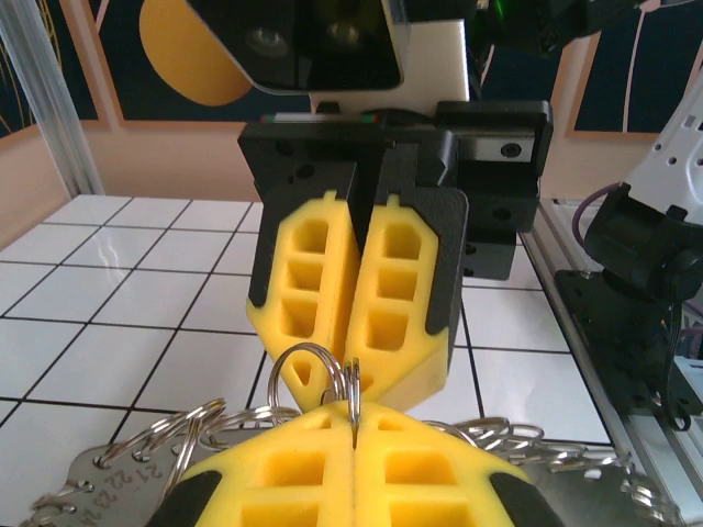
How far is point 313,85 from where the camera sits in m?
0.10

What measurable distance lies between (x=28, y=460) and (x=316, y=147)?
36.2 centimetres

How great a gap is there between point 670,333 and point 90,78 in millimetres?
827

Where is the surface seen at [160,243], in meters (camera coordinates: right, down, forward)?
(-0.258, -0.031, 0.592)

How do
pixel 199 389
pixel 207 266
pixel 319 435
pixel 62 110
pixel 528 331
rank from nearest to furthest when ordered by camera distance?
pixel 319 435, pixel 199 389, pixel 528 331, pixel 207 266, pixel 62 110

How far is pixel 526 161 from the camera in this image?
0.443 feet

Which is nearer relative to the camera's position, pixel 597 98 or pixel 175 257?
pixel 175 257

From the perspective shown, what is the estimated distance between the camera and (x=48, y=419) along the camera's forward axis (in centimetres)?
36.3

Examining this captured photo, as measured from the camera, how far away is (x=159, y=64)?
0.65 m

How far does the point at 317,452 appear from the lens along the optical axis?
72 millimetres

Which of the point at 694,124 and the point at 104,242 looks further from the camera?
the point at 104,242

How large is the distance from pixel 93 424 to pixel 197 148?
0.48 m

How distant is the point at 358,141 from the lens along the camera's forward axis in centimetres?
13.1

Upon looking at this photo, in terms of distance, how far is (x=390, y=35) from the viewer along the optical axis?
9.0cm

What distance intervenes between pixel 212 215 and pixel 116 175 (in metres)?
0.24

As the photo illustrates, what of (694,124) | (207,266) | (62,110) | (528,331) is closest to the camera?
(694,124)

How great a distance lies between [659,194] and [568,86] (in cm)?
33.6

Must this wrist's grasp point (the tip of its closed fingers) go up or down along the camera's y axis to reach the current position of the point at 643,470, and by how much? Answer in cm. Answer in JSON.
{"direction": "down", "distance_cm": 12.1}

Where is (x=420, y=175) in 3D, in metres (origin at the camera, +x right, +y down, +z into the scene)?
(0.020, -0.025, 0.121)

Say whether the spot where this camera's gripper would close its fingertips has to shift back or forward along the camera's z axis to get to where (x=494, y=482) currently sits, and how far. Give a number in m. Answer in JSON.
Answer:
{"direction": "back", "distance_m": 0.032}

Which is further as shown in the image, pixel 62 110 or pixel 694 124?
pixel 62 110

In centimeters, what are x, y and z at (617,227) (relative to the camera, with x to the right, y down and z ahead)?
(22.9, -3.2, 36.7)

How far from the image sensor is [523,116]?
127 millimetres

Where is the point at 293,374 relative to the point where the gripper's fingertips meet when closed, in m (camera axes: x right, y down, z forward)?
(-0.016, -0.005, 0.021)

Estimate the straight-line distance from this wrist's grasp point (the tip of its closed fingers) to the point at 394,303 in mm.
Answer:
33

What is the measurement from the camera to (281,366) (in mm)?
115

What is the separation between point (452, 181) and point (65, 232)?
657 mm
